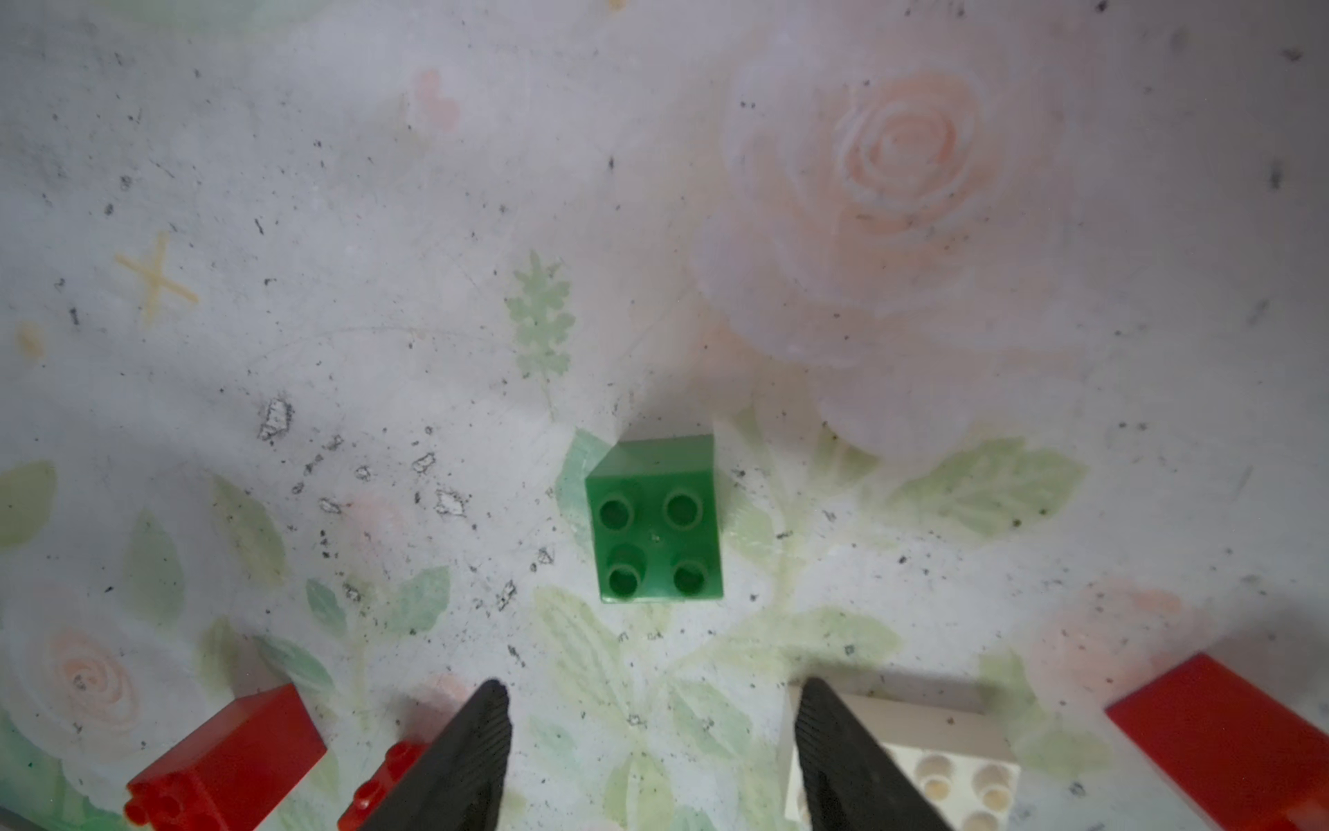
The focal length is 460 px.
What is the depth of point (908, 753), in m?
0.138
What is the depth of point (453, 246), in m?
0.146
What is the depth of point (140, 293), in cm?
16.4
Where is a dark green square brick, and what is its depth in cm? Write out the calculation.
Position in the image: (653, 483)
Opposite edges: (592, 524), (716, 516)
Size in pixels = √((716 - 592)² + (524 - 516)²) = 124 px
Physical size ≈ 3.0 cm
Distance = focal length × physical size / size in pixels = 460 × 3.0 / 124 = 11.1 cm
